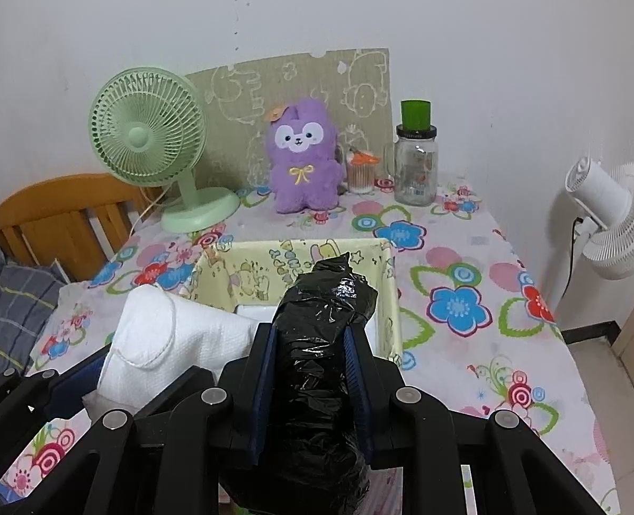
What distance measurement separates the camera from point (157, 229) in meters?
0.616

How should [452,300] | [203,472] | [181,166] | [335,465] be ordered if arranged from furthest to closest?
1. [181,166]
2. [452,300]
3. [335,465]
4. [203,472]

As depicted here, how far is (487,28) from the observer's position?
0.473 m

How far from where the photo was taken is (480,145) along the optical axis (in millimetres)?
626

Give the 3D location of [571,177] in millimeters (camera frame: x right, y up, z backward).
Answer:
(563, 172, -543)

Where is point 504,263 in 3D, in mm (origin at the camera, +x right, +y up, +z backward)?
(269, -10, -413)

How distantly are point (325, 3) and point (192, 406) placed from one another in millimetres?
667

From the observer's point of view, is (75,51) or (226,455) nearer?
(226,455)

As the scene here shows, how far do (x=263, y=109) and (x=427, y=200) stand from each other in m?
0.376

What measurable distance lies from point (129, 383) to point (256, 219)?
1.661 ft

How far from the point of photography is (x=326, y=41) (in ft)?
1.746

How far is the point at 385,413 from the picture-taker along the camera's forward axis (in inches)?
2.90

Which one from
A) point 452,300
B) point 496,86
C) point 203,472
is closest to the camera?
point 203,472

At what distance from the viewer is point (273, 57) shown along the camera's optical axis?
557mm

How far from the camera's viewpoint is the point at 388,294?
10.29 inches

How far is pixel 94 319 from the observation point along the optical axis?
403 millimetres

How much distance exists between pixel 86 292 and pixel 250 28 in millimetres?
586

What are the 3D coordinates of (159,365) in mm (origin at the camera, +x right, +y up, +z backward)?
(-60, -42, -109)

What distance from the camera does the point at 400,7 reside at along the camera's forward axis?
0.477 m

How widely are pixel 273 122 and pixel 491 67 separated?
1.554 ft

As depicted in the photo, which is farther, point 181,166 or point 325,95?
point 325,95

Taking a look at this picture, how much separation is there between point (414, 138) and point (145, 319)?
0.494 m

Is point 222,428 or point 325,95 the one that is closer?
point 222,428
